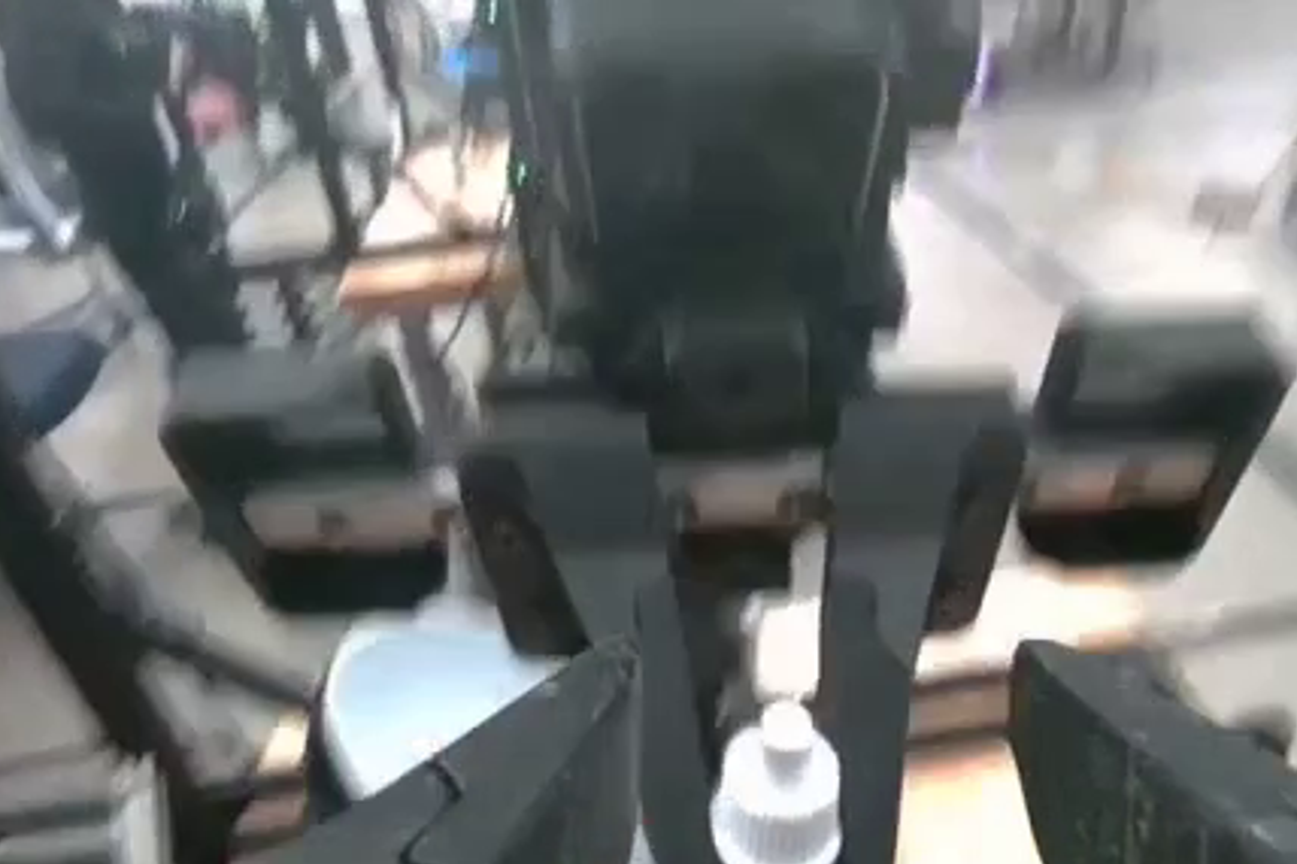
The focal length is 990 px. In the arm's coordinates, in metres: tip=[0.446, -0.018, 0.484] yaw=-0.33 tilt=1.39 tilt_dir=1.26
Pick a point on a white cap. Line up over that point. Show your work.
White cap: pixel (777, 801)
Spot straight below the gripper: (839, 842)
Gap right in the picture: about -0.007 m
Gap up in the picture: about 0.003 m
Picture right, in the arm's axes = (cos(yaw), sin(yaw)) = (cos(-0.33), sin(-0.33)) = (0.946, -0.324)
Picture up, in the arm's axes = (-sin(yaw), cos(yaw)) = (0.324, 0.946)
Move = gap right * picture right + gap up * picture up = -0.007 * (0.946, -0.324) + 0.003 * (0.324, 0.946) = (-0.006, 0.005) m
Target = tip + move = (0.446, -0.018) + (-0.006, 0.005) = (0.440, -0.013) m
Length of the move = sqrt((-0.006)^2 + 0.005^2) = 0.008 m
Lined up to begin with (within 0.02 m)? 0.008 < 0.02, so yes
